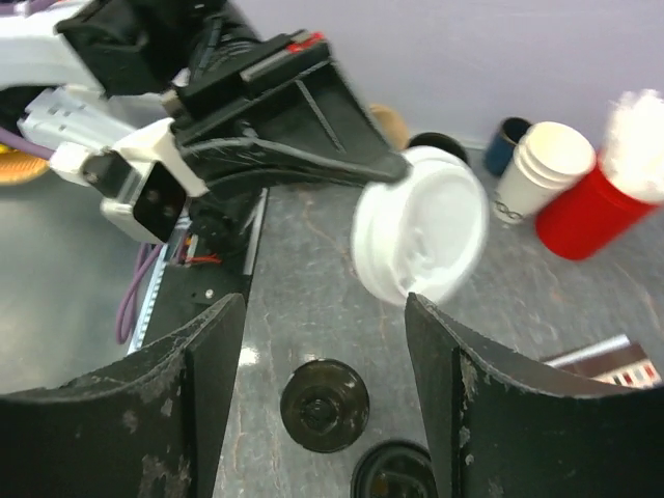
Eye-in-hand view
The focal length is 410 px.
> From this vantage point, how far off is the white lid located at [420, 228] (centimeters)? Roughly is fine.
22 centimeters
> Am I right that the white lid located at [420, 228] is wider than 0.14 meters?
no
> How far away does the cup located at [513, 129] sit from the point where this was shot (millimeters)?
648 millimeters
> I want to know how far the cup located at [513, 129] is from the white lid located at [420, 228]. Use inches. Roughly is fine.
21 inches
